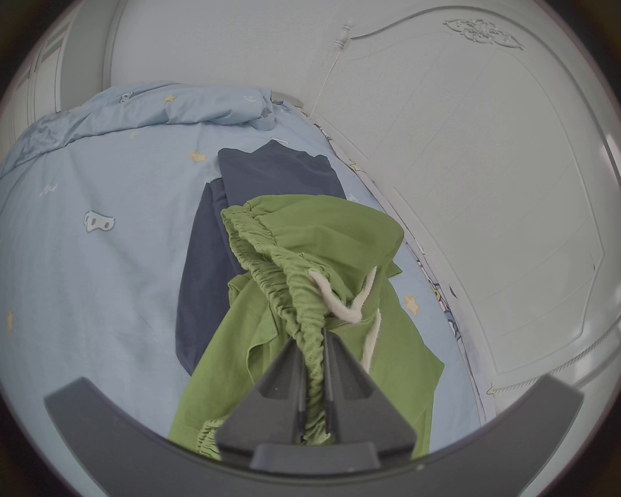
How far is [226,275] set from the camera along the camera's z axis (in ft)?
0.52

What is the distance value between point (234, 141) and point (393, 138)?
40.0 cm

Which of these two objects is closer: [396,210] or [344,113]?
[396,210]

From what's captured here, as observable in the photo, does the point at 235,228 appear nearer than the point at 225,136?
Yes

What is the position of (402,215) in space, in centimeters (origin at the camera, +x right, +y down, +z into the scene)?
(23.2, -8.1, 37.9)

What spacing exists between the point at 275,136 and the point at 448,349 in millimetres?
623

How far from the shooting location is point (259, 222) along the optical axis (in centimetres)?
16.0

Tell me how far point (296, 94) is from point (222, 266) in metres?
1.56

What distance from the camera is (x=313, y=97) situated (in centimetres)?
71.0

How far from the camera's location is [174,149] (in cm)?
23.5

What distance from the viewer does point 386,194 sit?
417 millimetres

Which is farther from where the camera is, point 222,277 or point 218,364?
point 222,277

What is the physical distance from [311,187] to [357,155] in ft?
1.08

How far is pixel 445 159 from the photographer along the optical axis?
0.26 metres

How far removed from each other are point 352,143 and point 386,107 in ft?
0.57

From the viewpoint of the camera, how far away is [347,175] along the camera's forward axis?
40.0 cm

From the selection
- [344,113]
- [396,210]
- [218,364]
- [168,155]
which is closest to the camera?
[218,364]

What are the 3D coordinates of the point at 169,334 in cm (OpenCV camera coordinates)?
(-12.1, 7.4, 10.8)

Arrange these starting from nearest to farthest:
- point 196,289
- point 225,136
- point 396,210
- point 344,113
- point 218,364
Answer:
point 218,364, point 196,289, point 225,136, point 396,210, point 344,113

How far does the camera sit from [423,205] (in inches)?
12.89

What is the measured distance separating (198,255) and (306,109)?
3.301 feet

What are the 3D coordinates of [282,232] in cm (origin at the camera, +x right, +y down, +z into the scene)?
(-2.4, -1.5, 15.0)

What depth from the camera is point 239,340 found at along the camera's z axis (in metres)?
0.11
